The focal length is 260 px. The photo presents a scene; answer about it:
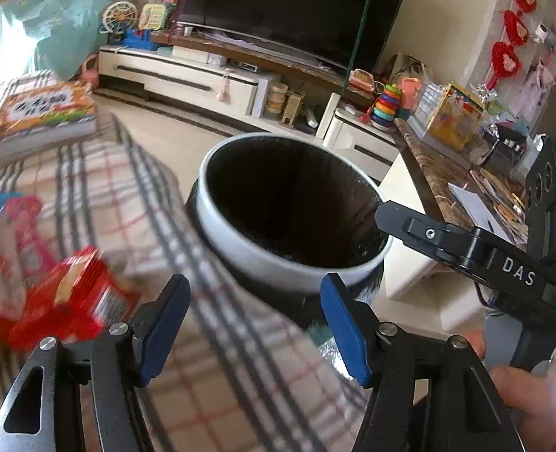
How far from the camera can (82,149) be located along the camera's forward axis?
214 mm

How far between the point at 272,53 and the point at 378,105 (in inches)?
23.63

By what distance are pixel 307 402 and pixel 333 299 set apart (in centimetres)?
9.0

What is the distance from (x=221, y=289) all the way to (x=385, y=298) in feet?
2.250

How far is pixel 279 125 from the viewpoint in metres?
1.292

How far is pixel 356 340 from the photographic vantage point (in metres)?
0.078

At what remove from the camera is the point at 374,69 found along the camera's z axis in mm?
1109

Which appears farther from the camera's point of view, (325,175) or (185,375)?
(325,175)

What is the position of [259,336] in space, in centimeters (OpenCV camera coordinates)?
(-1.1, 7.2, 16.0)

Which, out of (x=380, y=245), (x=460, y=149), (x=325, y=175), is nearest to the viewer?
(x=380, y=245)

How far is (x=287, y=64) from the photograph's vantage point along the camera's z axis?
3.604 ft

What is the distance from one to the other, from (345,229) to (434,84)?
0.819 metres

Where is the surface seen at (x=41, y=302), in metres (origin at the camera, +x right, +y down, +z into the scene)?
(-0.118, 0.042, 0.088)

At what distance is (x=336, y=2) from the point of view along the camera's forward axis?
0.911m

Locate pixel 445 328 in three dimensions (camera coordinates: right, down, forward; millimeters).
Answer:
(564, 344, 698)

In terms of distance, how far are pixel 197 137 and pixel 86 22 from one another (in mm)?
1186

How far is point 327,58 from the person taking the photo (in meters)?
1.137

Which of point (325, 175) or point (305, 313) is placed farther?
point (325, 175)

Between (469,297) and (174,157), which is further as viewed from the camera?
(174,157)

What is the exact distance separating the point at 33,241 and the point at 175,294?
5.48 inches

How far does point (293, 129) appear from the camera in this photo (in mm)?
1298

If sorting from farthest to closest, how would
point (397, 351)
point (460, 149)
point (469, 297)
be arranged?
point (460, 149) → point (469, 297) → point (397, 351)

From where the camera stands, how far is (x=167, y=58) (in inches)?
44.81
